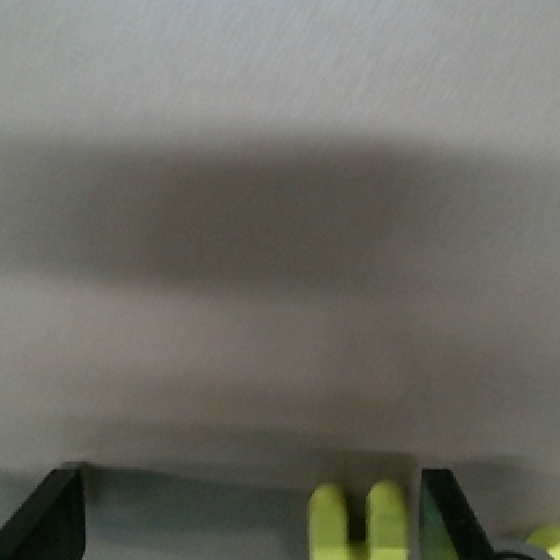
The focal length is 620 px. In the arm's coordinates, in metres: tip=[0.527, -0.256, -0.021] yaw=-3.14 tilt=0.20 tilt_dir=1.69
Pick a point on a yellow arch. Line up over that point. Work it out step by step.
Yellow arch: pixel (359, 535)
Going straight down, the gripper lands at: (252, 486)
Offset right in the picture ≈ 0.027 m
Offset up in the picture ≈ -0.005 m
Picture right, in the arm's axes = (cos(yaw), sin(yaw)) = (cos(-3.14), sin(-3.14)) = (-1.000, -0.002)
Picture up, in the arm's axes = (-sin(yaw), cos(yaw)) = (0.002, -1.000)
Move = offset right × picture right + offset up × picture up = 0.027 × (-1.000, -0.002) + (-0.005) × (0.002, -1.000) = (-0.027, 0.005) m
Target = tip + move = (0.527, -0.256) + (-0.027, 0.005) = (0.500, -0.251) m
Distance to move = √((-0.027)² + 0.005²) = 0.027 m
Lined up to begin with (within 0.02 m)? 0.027 ≥ 0.02, so no
